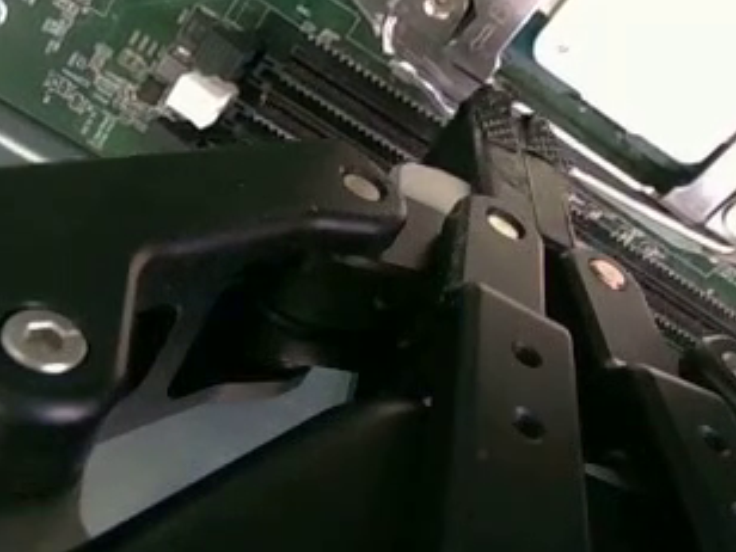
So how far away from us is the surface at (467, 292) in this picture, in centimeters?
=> It's 9.8 cm away.
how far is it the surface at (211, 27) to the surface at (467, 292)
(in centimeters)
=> Somewhere around 7.7 cm.
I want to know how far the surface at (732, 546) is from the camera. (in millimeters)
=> Looks like 78 mm.
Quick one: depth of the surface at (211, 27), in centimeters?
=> That's 15.2 cm.
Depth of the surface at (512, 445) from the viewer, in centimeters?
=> Somewhere near 7.9 cm.
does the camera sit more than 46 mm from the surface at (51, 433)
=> Yes
